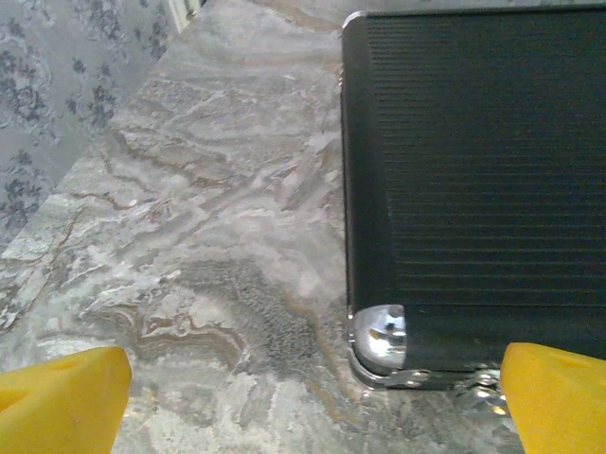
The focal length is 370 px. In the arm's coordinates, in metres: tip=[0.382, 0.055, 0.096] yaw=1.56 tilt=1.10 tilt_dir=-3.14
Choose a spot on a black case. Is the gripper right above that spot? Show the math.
Black case: at (474, 109)
Where the gripper would land: (319, 423)
Offset right in the image ≈ 0.073 m
Offset up in the image ≈ 0.114 m
Image right, in the arm's axes = (cos(yaw), sin(yaw)) = (cos(1.56), sin(1.56)) = (0.011, 1.000)
Image up, in the arm's axes = (-sin(yaw), cos(yaw)) = (-1.000, 0.011)
Move = offset right × image right + offset up × image up = 0.073 × (0.011, 1.000) + 0.114 × (-1.000, 0.011) = (-0.113, 0.074) m
Target = tip + move = (0.382, 0.055) + (-0.113, 0.074) = (0.269, 0.129) m
Length of the move = √((-0.113)² + 0.074²) = 0.135 m
Lined up (within 0.02 m)? 0.135 ≥ 0.02, so no
